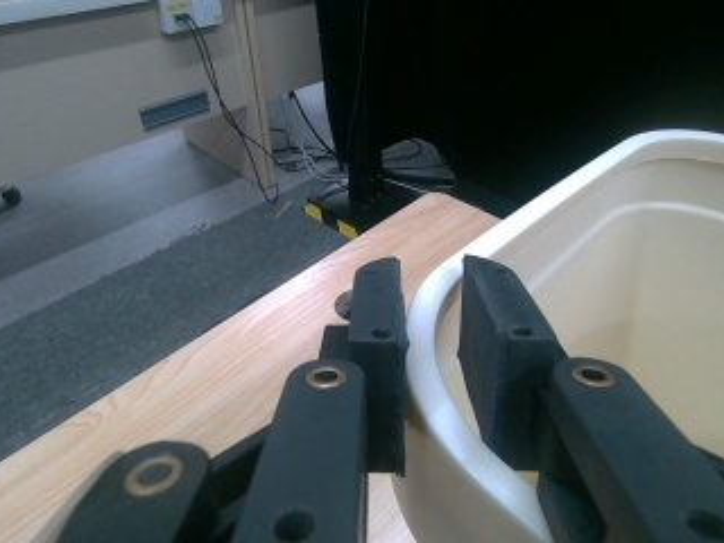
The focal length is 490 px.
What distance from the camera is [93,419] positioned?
42.8cm

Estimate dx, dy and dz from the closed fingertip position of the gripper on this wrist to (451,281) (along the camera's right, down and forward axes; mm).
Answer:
(8, -5, 8)

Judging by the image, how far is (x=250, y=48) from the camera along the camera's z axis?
4.832 ft

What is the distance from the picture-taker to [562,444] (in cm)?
6.6

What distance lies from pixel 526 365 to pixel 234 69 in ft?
5.218

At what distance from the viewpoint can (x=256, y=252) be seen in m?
1.528

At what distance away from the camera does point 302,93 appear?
1.829 metres

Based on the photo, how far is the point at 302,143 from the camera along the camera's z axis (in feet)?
6.537

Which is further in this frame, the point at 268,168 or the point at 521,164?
the point at 268,168

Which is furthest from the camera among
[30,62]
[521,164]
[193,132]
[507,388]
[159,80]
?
[193,132]

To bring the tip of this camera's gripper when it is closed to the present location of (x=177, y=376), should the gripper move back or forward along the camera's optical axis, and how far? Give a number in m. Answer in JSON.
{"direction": "forward", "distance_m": 0.349}

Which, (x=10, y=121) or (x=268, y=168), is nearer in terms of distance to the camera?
(x=10, y=121)

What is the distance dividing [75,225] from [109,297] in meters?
0.413

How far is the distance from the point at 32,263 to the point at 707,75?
5.906 feet

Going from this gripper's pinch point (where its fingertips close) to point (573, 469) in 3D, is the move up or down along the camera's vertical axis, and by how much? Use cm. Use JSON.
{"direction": "down", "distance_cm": 1.9}

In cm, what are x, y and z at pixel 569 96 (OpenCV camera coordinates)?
(52.9, -44.8, 122.9)

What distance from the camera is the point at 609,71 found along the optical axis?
112.3 centimetres

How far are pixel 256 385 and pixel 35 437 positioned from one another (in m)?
0.882

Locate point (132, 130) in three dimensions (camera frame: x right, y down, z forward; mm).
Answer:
(-631, -390, 1374)

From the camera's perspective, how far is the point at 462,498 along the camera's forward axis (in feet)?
0.245

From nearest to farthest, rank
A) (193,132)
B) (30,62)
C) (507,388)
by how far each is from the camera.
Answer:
(507,388) < (30,62) < (193,132)

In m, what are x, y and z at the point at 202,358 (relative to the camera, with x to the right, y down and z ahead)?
(-0.153, 0.084, 0.478)

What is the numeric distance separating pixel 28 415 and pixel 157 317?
0.348 metres

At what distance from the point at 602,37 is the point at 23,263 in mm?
1677

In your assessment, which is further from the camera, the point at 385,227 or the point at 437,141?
the point at 437,141

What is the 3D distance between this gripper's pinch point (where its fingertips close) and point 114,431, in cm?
39.9

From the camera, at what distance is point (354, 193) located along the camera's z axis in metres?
1.666
